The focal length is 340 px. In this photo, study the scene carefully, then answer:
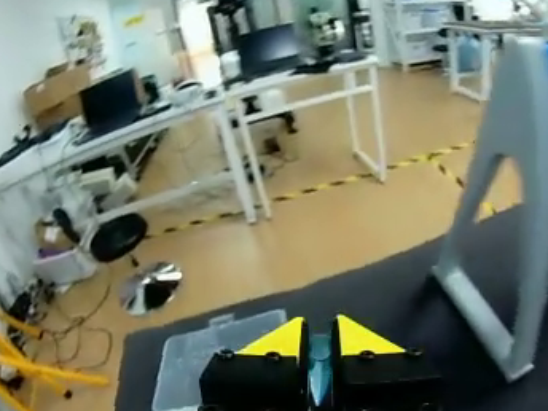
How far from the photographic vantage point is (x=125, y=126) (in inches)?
60.54

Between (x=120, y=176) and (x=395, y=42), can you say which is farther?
(x=395, y=42)

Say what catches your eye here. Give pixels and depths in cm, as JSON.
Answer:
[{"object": "stand", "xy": [540, 179], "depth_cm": 15.9}]

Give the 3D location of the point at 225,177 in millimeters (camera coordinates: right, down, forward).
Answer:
(-301, -170, 2077)

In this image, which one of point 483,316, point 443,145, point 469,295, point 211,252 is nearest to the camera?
point 483,316

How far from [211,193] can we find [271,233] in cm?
73.3

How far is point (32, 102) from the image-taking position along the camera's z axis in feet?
7.207

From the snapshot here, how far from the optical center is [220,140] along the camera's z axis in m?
3.057

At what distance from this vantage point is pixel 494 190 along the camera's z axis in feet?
5.262

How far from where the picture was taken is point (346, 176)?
6.975 feet

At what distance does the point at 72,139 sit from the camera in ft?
5.294

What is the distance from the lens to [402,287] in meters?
0.360

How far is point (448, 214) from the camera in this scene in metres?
1.548

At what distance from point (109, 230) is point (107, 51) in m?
4.005

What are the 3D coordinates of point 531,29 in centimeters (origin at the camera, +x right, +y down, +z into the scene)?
(216.1, -152.6, 198.3)

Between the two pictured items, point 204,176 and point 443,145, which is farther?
point 204,176

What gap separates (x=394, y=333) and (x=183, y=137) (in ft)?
11.905

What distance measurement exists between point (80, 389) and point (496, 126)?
1683 millimetres
